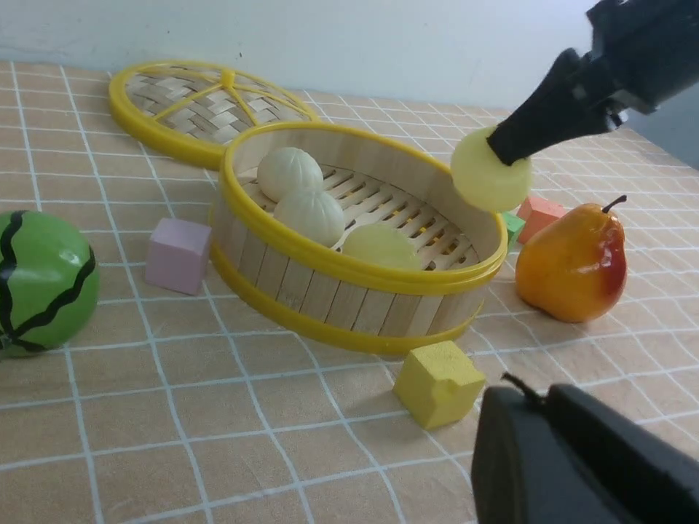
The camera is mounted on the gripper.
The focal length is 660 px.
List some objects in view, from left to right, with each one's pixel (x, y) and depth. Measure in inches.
purple cube: [178, 255]; 16.6 in
yellow woven steamer lid: [188, 112]; 24.2 in
white ball: [283, 171]; 19.4 in
yellow bamboo steamer basket: [313, 290]; 16.4 in
white ball: [315, 215]; 17.7 in
yellow cube: [438, 384]; 15.0 in
green cube: [514, 223]; 23.2 in
red cube: [537, 212]; 23.7 in
orange pear toy: [574, 270]; 19.3 in

